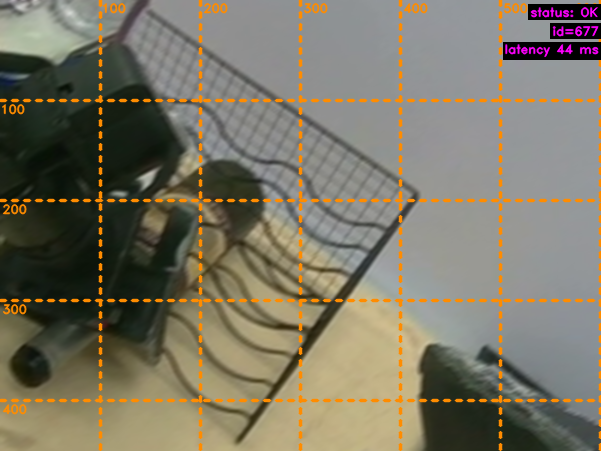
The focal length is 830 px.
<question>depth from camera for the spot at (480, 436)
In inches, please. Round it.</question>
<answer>5 inches.</answer>
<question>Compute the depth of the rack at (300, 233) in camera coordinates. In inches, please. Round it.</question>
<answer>32 inches.</answer>
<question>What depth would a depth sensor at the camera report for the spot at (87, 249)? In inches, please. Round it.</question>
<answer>20 inches.</answer>
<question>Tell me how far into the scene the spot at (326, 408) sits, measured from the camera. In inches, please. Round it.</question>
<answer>27 inches.</answer>
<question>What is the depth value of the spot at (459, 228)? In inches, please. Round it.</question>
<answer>31 inches.</answer>
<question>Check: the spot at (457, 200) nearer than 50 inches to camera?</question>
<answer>Yes.</answer>
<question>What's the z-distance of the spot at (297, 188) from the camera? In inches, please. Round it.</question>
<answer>33 inches.</answer>
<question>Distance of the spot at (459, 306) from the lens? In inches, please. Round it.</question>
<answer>32 inches.</answer>
